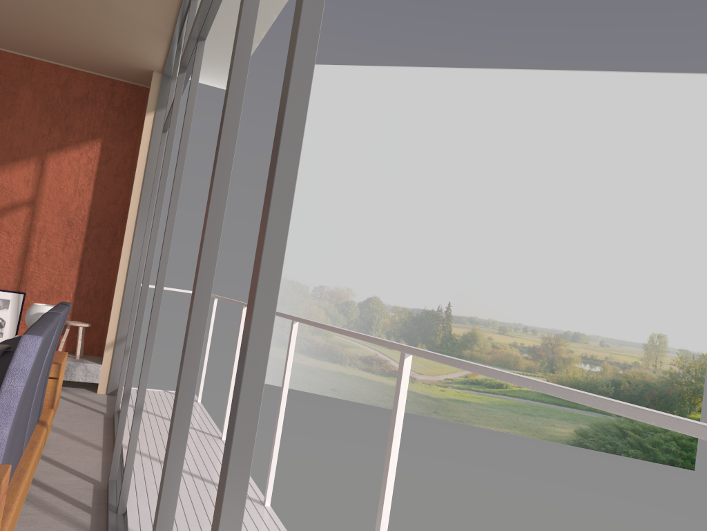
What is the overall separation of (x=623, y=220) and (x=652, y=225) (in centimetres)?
89

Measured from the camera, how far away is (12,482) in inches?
94.6

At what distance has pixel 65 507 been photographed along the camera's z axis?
9.89ft

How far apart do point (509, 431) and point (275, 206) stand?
69.8ft

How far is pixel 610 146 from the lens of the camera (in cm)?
2073

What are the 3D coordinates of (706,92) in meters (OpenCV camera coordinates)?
(11.54, -5.65, 20.01)

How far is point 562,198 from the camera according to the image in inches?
828

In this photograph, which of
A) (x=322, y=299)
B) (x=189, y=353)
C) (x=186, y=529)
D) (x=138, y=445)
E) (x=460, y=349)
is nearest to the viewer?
(x=189, y=353)

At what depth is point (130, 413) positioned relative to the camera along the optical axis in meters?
4.86

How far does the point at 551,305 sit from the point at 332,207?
8793mm

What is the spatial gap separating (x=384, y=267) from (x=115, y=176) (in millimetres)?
16673

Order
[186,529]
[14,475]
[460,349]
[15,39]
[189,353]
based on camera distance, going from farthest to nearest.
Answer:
1. [460,349]
2. [15,39]
3. [186,529]
4. [14,475]
5. [189,353]

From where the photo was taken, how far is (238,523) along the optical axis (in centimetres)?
95

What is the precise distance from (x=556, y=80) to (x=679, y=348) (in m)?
9.87

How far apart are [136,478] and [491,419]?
62.4ft

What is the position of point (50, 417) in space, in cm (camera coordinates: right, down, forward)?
(-172, 87, 348)

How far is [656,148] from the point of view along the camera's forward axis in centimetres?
2028

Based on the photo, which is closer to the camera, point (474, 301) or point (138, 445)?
point (138, 445)

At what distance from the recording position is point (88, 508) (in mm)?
3040

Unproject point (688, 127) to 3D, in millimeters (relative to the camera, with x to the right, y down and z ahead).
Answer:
(10965, -4515, 20070)

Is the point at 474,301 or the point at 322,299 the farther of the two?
the point at 322,299

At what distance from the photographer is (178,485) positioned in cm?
132

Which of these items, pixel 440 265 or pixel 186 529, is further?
pixel 440 265
